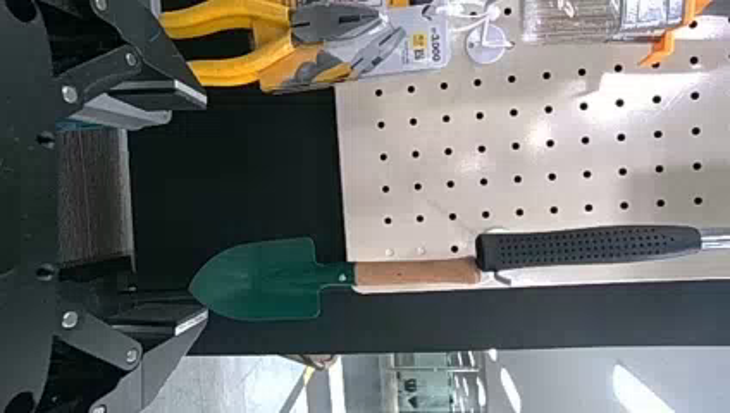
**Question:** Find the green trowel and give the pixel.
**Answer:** <266, 279>

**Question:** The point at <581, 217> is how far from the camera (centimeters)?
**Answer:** Roughly 32.1 cm.

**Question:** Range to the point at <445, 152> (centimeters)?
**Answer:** Roughly 33.1 cm.

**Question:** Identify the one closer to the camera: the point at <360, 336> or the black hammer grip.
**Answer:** The closer one is the black hammer grip.

